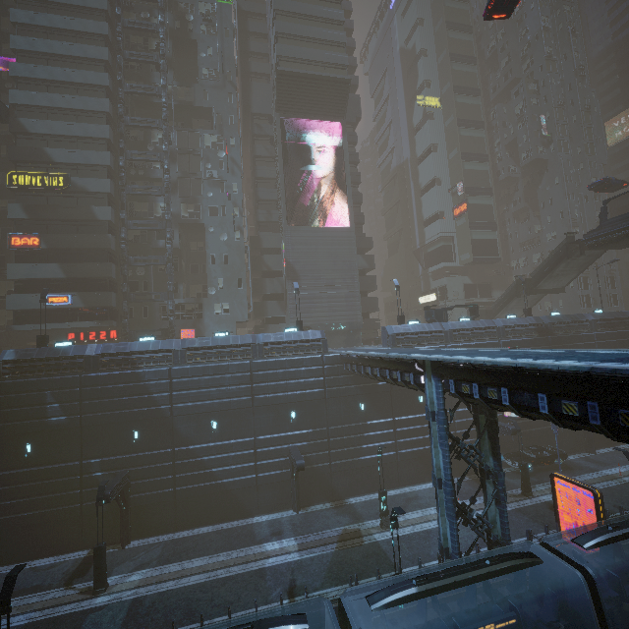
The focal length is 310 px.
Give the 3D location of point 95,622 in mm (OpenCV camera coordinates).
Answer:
(-10891, 15346, 15664)

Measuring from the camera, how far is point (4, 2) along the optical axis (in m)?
35.4

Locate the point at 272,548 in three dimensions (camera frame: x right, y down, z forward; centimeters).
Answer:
(-271, 1520, 2039)

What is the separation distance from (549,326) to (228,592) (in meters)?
36.0

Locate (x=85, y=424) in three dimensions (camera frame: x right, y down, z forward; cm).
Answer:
(-1617, 775, 2225)

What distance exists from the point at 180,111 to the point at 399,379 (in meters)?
42.8

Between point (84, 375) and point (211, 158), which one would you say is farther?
point (211, 158)

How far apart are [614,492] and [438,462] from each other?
20944mm

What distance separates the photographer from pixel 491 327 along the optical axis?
103 ft

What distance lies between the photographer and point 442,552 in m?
14.2

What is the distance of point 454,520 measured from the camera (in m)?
13.4

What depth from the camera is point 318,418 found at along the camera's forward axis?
26.2 m

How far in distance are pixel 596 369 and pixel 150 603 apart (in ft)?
74.2

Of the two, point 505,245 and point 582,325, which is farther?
point 505,245

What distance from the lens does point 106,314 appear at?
105 ft

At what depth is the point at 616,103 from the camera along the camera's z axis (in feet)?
224

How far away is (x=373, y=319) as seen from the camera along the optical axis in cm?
4325

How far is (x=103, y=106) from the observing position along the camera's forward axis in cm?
3372

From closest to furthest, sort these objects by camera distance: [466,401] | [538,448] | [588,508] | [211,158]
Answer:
[466,401] → [588,508] → [538,448] → [211,158]

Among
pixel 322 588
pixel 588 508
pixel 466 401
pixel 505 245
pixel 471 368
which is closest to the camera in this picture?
pixel 471 368

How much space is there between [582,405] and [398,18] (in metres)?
83.3

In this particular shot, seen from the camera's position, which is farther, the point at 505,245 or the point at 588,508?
the point at 505,245

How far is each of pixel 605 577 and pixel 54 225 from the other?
153ft
